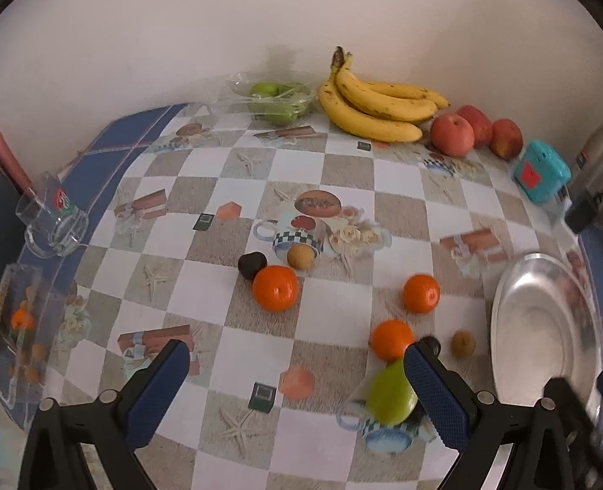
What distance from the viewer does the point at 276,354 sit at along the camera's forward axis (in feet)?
0.685

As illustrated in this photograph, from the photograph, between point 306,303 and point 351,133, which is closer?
point 306,303

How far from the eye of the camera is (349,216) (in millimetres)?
286

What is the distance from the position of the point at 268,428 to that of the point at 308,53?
54.8cm

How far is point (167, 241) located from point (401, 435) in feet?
1.039

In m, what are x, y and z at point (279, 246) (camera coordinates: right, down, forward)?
(-0.023, 0.002, 0.267)

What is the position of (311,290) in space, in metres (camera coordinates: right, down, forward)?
(0.010, 0.043, 0.241)

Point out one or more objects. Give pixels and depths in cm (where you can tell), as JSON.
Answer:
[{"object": "checkered tablecloth", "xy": [332, 298], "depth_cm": 23.6}, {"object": "steel bowl", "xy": [542, 327]}, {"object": "pear", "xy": [392, 394], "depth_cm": 15.6}]

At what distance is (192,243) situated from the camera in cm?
27.4

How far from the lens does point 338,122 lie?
356 millimetres

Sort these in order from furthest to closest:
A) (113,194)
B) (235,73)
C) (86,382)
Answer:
(235,73) → (113,194) → (86,382)

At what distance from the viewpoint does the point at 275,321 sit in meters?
0.226

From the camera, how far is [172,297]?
239mm

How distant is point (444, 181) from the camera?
1.026ft

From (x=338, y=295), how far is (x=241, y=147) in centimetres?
25.4

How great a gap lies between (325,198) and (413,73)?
0.328 m

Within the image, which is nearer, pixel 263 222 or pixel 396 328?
pixel 396 328

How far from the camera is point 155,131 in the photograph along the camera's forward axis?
0.421 m
